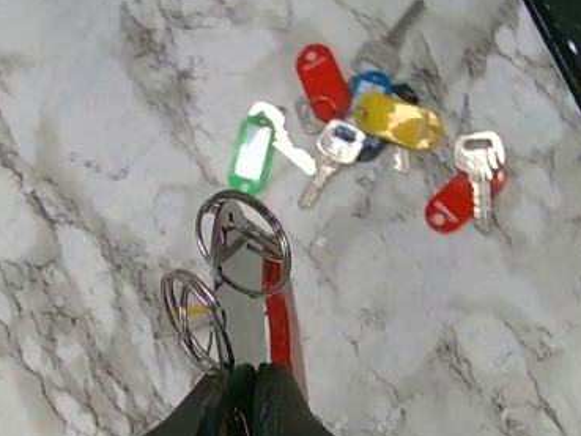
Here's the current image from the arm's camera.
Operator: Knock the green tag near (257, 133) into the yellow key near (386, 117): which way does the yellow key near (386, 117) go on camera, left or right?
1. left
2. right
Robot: 2. right
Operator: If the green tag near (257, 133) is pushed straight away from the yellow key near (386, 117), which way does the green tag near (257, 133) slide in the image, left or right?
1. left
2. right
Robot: 1. left
